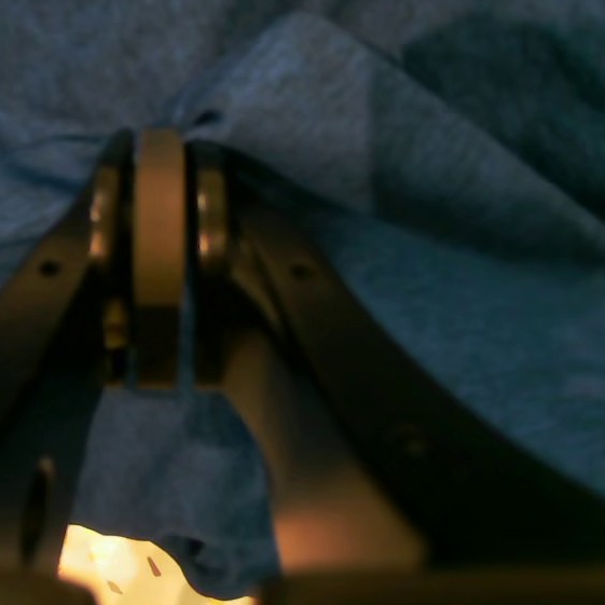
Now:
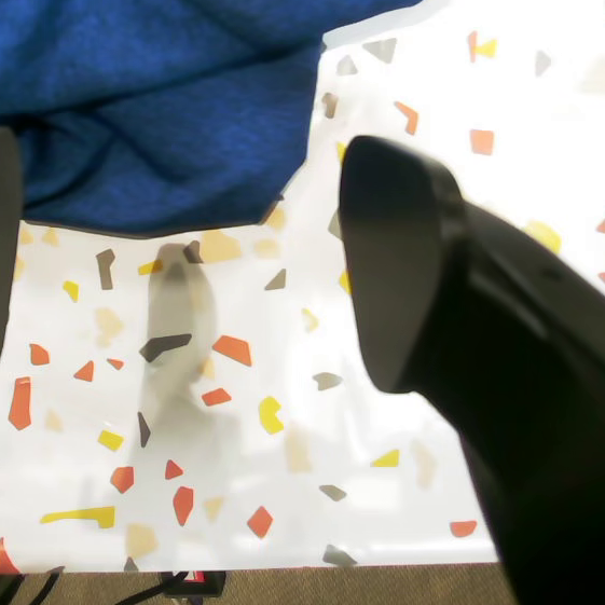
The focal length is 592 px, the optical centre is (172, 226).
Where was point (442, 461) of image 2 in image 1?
out of view
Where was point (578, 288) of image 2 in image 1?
on the gripper
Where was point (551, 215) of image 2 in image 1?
out of view
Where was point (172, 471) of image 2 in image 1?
out of view
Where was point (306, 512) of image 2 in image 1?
out of view
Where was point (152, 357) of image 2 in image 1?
out of view
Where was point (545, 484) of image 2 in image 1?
on the gripper
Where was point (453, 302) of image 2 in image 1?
on the gripper
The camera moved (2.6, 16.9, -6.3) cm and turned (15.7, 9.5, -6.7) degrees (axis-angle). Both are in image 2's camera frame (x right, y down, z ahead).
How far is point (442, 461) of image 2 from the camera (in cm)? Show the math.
In image 1: out of view, so can't triangulate
Depth by eye ≈ 19.2 cm
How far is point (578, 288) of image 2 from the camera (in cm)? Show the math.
In image 1: it moves with the camera, so can't triangulate
Depth by eye ≈ 6.7 cm
